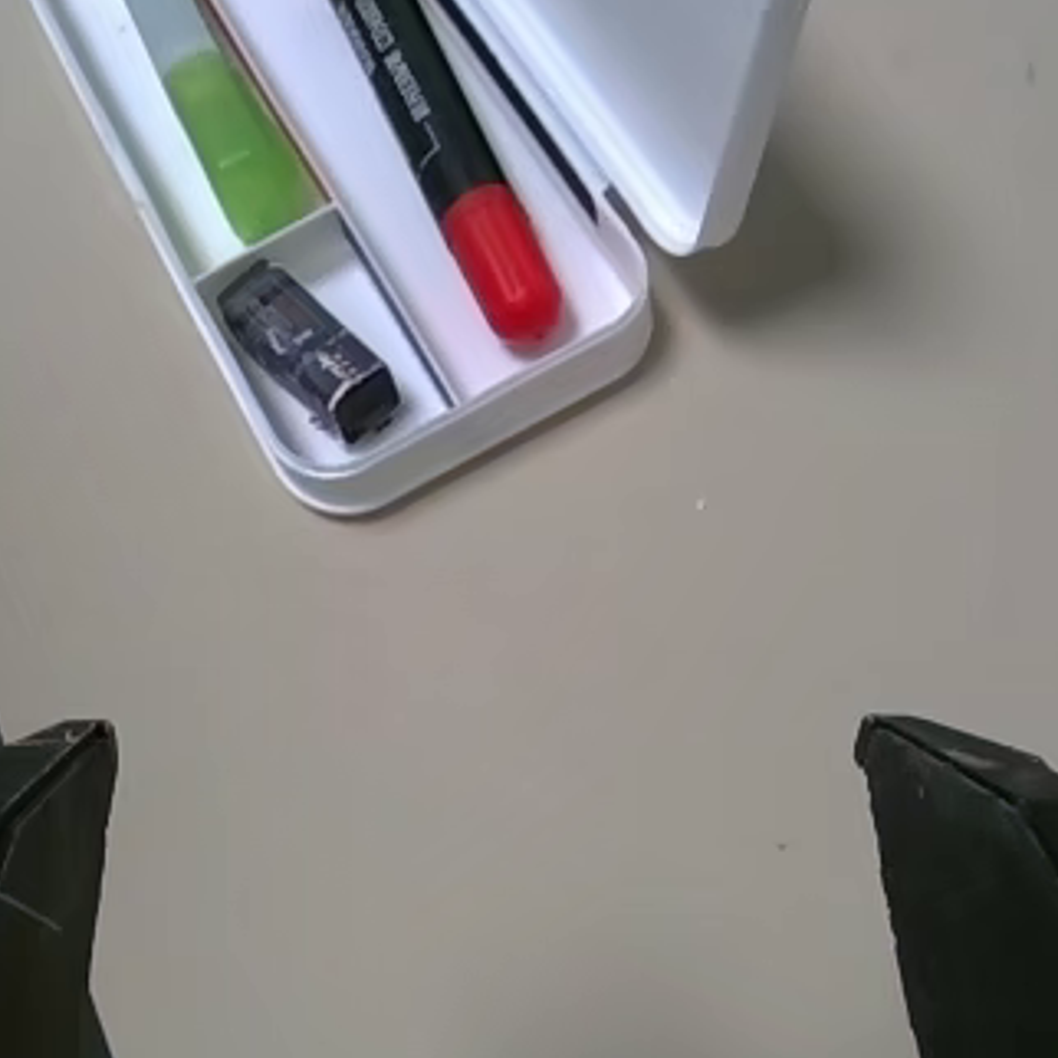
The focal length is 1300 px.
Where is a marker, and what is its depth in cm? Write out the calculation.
Pixel: (455, 165)
Edge pixels: (402, 144), (472, 109)
Span in pixels = √((472 - 402)² + (144 - 109)²) = 78 px
True span ≈ 1.7 cm
Depth = focal length × true span / span in pixels = 1300 × 1.7 / 78 = 28.3 cm
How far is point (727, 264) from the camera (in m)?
0.28
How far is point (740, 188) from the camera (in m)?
0.24
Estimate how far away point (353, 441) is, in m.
0.27
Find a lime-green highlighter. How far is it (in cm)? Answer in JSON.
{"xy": [251, 165], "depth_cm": 28.2}
